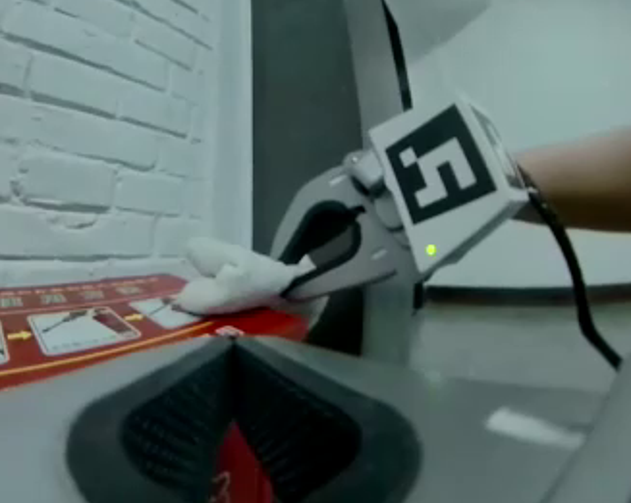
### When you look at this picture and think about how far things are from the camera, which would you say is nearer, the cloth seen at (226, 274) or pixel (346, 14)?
cloth seen at (226, 274)

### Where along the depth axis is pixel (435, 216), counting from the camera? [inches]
6.6

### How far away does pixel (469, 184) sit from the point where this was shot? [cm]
15.2

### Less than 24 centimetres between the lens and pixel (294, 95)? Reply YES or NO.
NO

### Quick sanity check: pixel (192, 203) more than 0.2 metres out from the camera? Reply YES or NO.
YES

